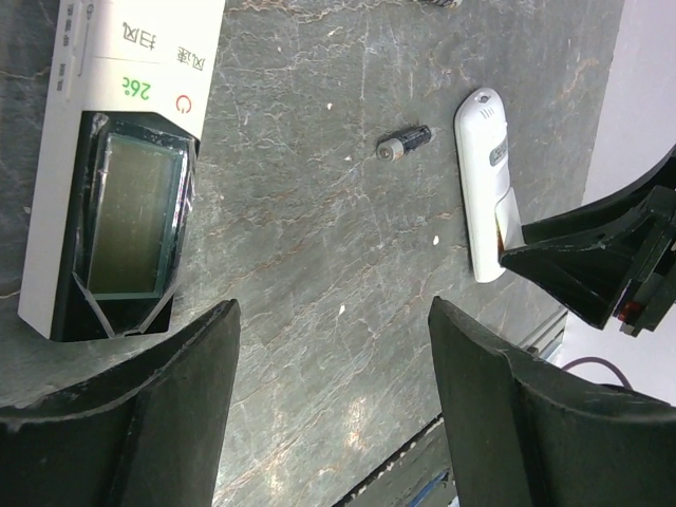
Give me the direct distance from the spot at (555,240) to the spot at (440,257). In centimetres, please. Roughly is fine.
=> I get 7 centimetres.
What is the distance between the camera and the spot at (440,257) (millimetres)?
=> Its depth is about 305 millimetres.
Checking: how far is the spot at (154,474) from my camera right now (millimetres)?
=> Its depth is about 79 millimetres.
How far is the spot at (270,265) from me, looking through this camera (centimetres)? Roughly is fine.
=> 18 centimetres, roughly.
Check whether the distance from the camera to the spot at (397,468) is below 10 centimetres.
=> No
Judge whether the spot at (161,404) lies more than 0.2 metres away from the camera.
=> No
